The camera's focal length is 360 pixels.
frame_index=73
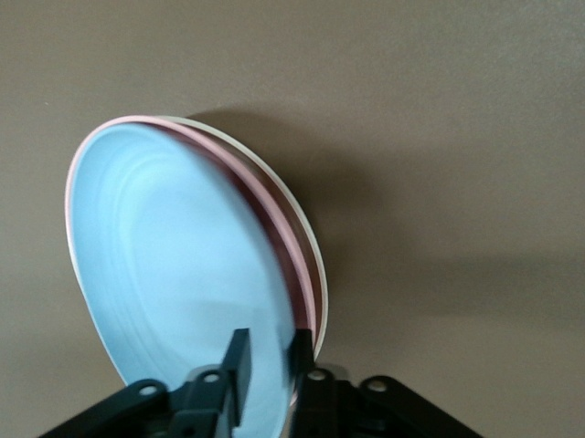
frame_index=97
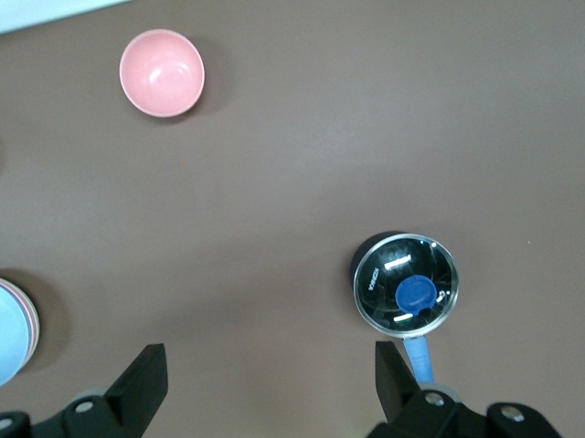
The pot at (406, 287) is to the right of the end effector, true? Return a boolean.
true
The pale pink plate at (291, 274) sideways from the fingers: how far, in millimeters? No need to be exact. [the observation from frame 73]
right by 9 millimetres
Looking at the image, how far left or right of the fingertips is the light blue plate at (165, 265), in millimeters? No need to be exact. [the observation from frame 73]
left by 65 millimetres
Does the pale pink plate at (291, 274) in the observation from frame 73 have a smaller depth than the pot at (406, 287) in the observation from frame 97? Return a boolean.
true
